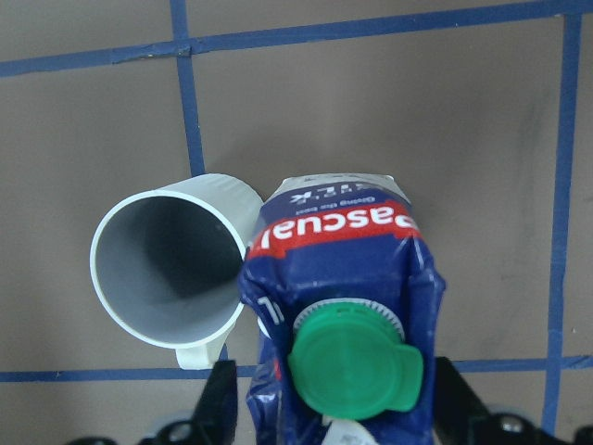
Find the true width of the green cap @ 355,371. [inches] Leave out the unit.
1.4

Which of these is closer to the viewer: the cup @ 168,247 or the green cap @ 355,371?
green cap

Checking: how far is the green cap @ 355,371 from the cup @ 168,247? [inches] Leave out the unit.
8.6

